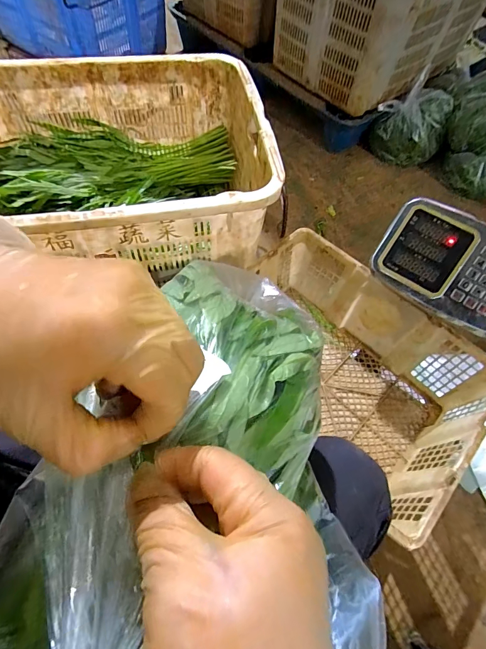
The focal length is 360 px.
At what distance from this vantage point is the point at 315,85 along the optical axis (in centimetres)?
115.2

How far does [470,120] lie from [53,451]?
149.6 cm

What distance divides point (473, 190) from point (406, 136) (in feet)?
0.927

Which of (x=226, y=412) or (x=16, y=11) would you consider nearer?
(x=226, y=412)

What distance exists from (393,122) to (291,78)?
0.379 metres

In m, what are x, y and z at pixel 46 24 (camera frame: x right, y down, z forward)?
(-0.685, -1.044, 1.246)

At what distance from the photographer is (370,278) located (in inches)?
27.25

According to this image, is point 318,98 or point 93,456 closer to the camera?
point 93,456

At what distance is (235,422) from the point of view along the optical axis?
189mm

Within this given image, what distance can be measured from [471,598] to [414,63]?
4.646 feet

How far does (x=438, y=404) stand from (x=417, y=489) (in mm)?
242

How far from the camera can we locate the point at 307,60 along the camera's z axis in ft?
3.720

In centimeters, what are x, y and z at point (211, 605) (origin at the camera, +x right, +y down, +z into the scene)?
(-0.9, 8.1, 10.3)

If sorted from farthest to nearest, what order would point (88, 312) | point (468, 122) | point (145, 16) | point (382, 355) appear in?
point (145, 16), point (468, 122), point (382, 355), point (88, 312)

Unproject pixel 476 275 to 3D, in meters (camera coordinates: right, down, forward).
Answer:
(0.376, -0.079, 0.575)

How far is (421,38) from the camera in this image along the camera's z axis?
3.529 ft

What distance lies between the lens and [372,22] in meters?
0.966

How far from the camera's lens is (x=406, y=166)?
125.4 centimetres

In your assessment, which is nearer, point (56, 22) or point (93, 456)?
point (93, 456)

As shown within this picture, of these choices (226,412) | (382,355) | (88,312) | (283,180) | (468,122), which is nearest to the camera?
(88,312)

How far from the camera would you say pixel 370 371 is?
2.496ft

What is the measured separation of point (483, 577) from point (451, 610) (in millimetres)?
92

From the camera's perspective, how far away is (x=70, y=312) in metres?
0.116
